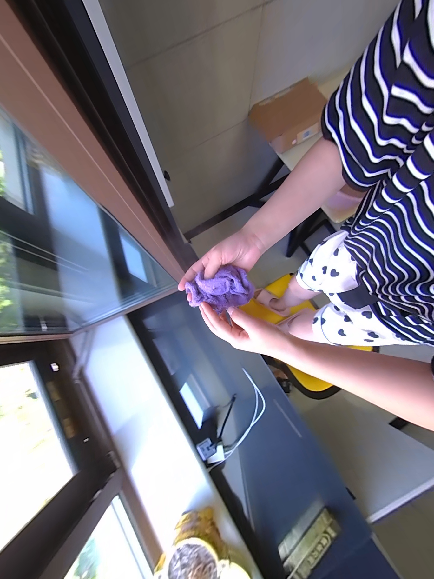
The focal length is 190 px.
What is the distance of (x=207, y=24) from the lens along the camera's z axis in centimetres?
68.2

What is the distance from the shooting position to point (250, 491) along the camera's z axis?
101.1 cm

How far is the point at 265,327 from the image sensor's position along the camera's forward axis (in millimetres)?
263

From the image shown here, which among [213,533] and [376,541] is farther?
[376,541]

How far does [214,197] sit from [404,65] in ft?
5.62

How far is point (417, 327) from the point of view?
1.294ft

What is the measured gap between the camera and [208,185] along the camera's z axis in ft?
5.33

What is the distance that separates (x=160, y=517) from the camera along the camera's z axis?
0.64 metres

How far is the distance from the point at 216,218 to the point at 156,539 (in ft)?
6.45

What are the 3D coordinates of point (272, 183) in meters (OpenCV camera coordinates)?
(0.527, -1.002, 1.775)

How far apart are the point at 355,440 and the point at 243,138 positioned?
2.16 meters

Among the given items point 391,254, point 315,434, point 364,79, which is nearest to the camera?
point 364,79

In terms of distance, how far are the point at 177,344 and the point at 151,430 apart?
44.22 inches

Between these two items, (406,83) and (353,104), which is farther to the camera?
(353,104)

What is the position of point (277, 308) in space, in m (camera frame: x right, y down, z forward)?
(0.381, 0.117, 1.186)

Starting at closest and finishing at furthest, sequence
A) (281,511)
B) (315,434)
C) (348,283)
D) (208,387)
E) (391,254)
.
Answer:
(391,254) → (348,283) → (281,511) → (315,434) → (208,387)

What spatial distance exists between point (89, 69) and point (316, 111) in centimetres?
115.7

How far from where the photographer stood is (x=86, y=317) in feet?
2.21

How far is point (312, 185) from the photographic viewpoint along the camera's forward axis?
293 mm

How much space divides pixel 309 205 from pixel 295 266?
1.04 meters

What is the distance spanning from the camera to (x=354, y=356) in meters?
0.27

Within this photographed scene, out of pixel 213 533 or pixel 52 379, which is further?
pixel 52 379

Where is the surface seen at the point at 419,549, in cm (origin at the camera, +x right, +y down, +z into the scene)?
(70.7, 90.9, 65.5)
